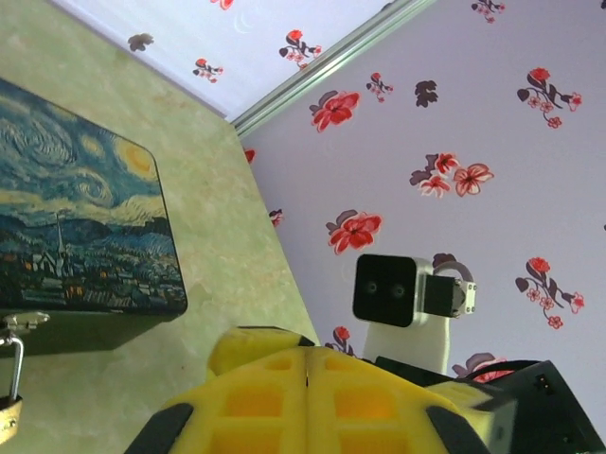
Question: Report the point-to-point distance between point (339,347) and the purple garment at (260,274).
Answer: I can't answer that: there isn't a purple garment in the photo.

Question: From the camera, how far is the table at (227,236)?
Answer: 59.5 cm

